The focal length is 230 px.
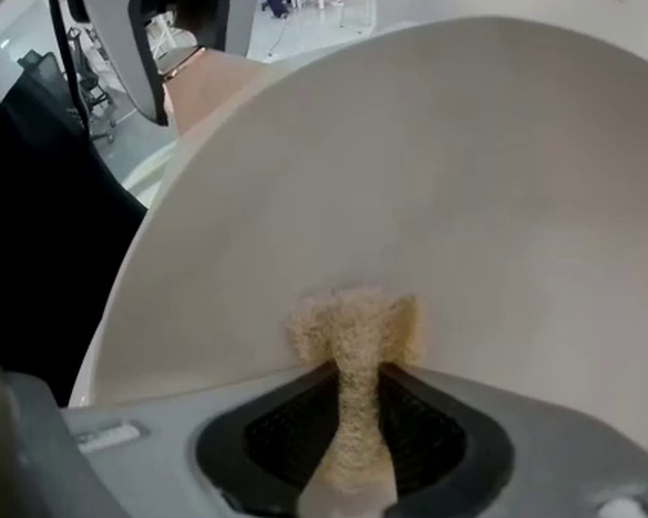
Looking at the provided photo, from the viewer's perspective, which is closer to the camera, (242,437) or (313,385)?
(242,437)

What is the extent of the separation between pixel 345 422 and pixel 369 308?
0.196 ft

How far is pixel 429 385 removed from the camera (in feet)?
0.252

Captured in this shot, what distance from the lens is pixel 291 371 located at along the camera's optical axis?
101 mm

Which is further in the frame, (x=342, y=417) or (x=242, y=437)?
(x=342, y=417)

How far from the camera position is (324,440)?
0.096 meters

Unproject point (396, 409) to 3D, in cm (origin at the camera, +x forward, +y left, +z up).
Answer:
(8.9, -2.9, -6.7)

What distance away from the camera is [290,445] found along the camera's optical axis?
0.072 metres

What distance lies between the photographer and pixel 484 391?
0.061 m

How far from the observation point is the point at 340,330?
0.380ft

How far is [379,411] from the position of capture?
3.99 inches

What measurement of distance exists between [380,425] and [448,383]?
47 millimetres

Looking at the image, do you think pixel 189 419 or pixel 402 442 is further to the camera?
pixel 402 442

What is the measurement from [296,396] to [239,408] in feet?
0.070

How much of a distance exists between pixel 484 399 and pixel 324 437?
75 mm

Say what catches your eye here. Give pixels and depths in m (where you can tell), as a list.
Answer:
- tan scrub sponge (353,331): 0.114 m
- pan (529,239)

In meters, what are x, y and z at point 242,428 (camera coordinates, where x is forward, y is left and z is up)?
(0.055, 0.023, -0.045)

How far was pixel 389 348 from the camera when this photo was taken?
0.372 feet
